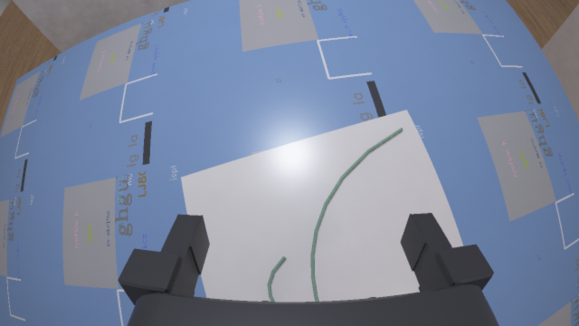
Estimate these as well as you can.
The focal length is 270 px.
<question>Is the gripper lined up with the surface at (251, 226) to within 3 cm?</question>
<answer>Nope</answer>
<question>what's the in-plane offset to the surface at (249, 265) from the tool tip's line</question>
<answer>Left: 4.4 cm, down: 9.0 cm</answer>
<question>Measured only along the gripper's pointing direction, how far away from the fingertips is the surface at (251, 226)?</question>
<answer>Approximately 7.7 cm</answer>
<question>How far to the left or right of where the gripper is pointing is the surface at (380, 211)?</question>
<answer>Right: 7.1 cm</answer>
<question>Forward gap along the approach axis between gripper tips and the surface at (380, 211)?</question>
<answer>Approximately 8.0 cm</answer>
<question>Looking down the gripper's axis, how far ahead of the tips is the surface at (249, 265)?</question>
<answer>Approximately 5.1 cm</answer>
